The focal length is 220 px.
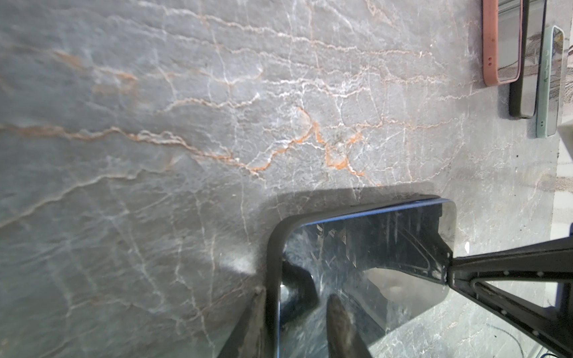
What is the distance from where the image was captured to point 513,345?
33.6 centimetres

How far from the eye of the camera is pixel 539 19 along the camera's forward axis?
0.873ft

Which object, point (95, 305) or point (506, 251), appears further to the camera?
point (506, 251)

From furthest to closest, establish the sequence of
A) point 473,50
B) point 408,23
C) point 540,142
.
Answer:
point 540,142
point 473,50
point 408,23

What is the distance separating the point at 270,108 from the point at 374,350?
15.7cm

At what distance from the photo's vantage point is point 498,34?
0.216 m

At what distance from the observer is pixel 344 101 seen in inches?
4.64

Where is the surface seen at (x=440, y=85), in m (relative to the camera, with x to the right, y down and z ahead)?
(0.120, -0.068, 0.170)

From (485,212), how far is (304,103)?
25.7 centimetres

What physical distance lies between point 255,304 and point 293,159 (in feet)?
0.189

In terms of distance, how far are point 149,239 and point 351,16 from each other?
0.437ft

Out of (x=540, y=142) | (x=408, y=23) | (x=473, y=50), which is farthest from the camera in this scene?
(x=540, y=142)

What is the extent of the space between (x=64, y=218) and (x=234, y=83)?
6.6 cm

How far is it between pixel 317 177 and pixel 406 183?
80 millimetres

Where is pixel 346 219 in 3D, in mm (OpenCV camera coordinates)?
(28, 18, 105)

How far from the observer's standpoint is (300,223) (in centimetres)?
9.5

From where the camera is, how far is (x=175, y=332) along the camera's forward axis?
82 mm

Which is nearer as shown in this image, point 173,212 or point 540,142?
point 173,212

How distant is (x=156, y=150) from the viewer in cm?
7.5

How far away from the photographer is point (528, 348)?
1.300ft

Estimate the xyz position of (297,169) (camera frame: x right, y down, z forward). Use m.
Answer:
(0.005, -0.004, 0.105)

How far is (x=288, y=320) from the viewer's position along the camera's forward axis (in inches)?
3.68

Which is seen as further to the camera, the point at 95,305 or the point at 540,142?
the point at 540,142
